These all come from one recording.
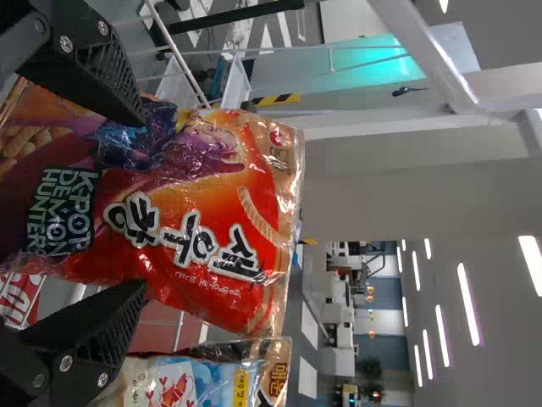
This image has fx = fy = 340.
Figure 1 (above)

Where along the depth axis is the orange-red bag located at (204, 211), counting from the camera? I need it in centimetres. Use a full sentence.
Relative to the camera, the orange-red bag located at (204, 211) sits at a depth of 18.5 cm.
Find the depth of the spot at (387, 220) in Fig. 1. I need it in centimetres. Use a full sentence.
By my estimate, the spot at (387, 220) in Fig. 1 is 201.0 cm from the camera.
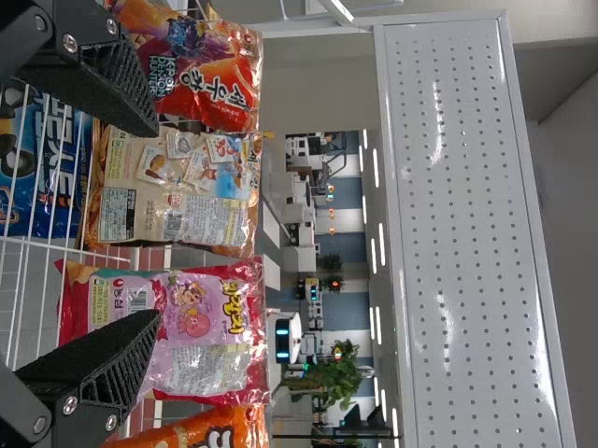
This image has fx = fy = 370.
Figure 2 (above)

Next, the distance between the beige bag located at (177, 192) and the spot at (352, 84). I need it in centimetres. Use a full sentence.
The direct distance between the beige bag located at (177, 192) and the spot at (352, 84) works out to 188.8 cm.
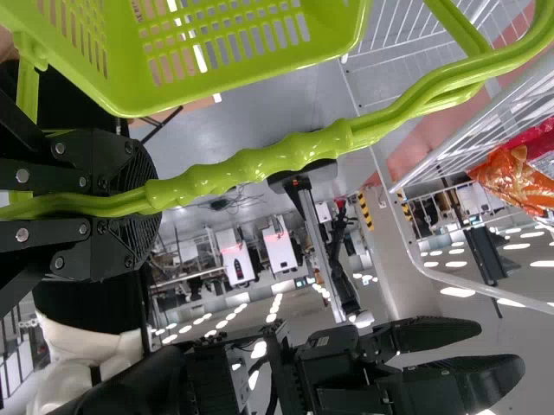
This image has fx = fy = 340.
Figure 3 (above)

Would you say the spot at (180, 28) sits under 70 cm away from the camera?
yep
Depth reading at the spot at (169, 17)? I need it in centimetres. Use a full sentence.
The distance between the lens and the spot at (169, 17) is 30.6 cm.
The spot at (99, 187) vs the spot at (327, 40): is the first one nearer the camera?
yep
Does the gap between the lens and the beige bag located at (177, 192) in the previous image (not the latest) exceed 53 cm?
nope
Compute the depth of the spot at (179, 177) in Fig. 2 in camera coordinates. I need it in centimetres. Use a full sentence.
Along the camera's viewing axis, the spot at (179, 177) in Fig. 2 is 41.7 cm out.
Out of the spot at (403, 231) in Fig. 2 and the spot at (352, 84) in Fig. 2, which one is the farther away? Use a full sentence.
Of the spot at (403, 231) in Fig. 2 and the spot at (352, 84) in Fig. 2, the one with the larger depth is the spot at (352, 84) in Fig. 2.
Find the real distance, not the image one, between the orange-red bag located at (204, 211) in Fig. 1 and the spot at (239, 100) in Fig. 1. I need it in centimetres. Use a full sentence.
The orange-red bag located at (204, 211) in Fig. 1 and the spot at (239, 100) in Fig. 1 are 192.6 cm apart.
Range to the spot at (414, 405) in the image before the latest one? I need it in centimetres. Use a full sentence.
The estimated depth of the spot at (414, 405) in the image before the latest one from the camera is 42.6 cm.
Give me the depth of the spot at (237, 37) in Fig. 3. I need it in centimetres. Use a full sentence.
The depth of the spot at (237, 37) in Fig. 3 is 30.5 cm.
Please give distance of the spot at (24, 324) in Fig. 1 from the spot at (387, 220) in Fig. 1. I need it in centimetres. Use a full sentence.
distance from the spot at (24, 324) in Fig. 1 to the spot at (387, 220) in Fig. 1 is roughly 197.3 cm
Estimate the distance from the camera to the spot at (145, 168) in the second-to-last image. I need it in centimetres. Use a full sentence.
Along the camera's viewing axis, the spot at (145, 168) in the second-to-last image is 40.3 cm out.
